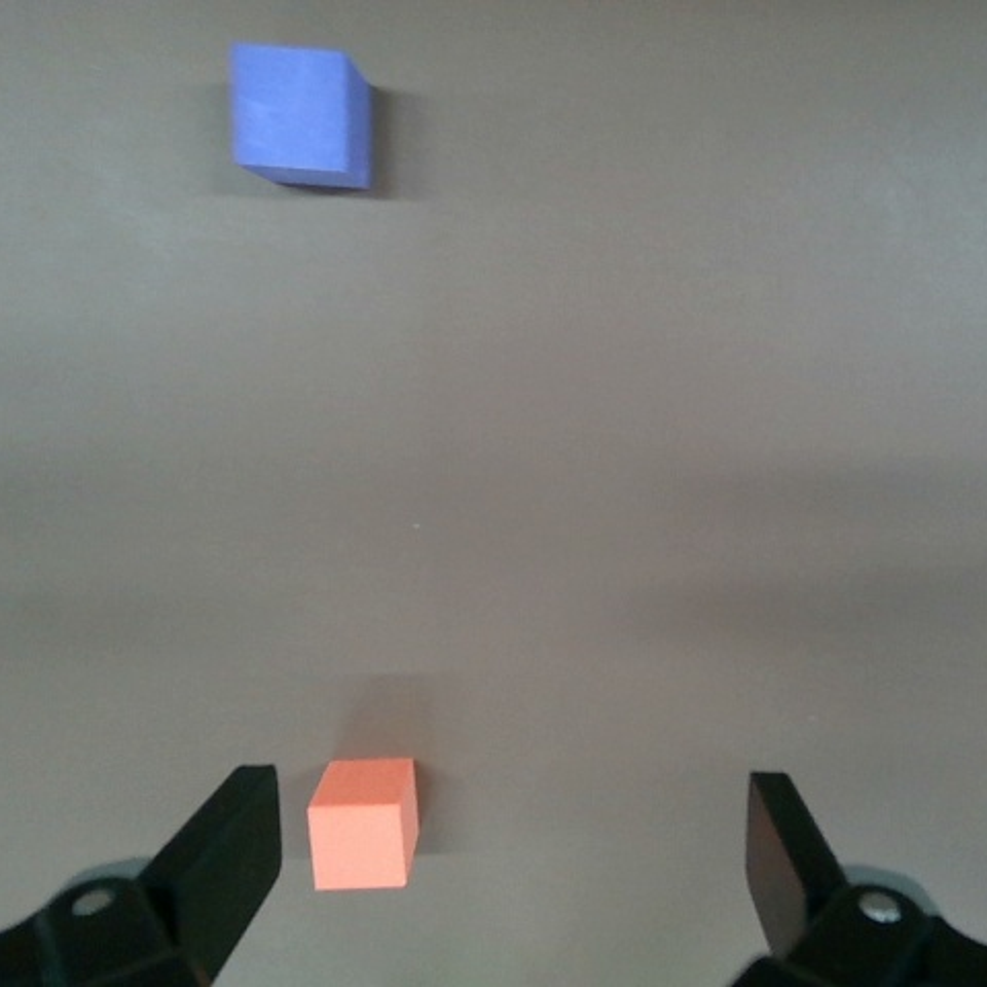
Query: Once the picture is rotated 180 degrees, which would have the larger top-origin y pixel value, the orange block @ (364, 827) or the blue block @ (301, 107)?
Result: The blue block.
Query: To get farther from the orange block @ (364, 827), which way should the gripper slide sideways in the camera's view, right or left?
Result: Right.
